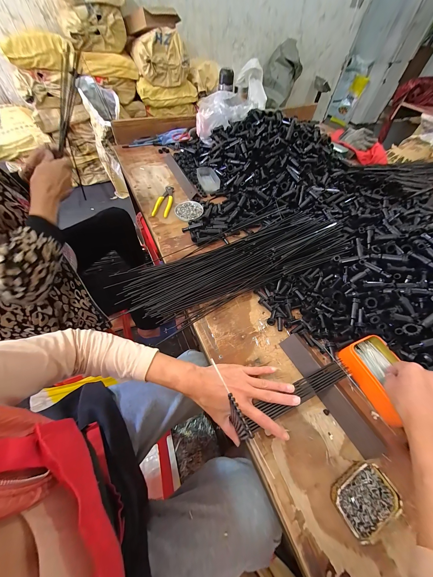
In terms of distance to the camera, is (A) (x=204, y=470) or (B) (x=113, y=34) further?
(B) (x=113, y=34)

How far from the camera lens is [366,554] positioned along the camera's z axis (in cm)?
26.9

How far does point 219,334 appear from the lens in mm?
442

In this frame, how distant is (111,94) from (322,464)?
85.96 inches

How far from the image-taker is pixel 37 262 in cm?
41.7

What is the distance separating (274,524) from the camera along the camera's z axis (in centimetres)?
34.2

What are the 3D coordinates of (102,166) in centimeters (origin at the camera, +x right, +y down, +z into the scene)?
(-101.3, -108.2, 180.7)

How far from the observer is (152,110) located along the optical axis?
1727 mm

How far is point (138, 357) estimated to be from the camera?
14.10 inches

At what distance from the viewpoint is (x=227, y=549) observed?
0.314 metres

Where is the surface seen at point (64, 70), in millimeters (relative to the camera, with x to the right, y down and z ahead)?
(-1018, -1468, 1366)

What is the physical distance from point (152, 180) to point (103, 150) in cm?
127.6

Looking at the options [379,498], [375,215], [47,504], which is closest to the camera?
[47,504]

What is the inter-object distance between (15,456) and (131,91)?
234.1 centimetres

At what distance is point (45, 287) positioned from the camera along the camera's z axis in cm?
43.3

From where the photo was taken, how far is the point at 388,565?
0.268 meters

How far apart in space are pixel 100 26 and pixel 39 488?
2.376 metres

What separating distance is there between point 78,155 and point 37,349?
7.176 ft

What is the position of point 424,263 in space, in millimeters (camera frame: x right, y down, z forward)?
(456, -55, 446)

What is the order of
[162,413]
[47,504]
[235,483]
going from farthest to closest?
[162,413]
[235,483]
[47,504]

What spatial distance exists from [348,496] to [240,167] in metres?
0.853

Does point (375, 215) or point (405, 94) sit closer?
point (375, 215)

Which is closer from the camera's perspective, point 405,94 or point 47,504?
point 47,504
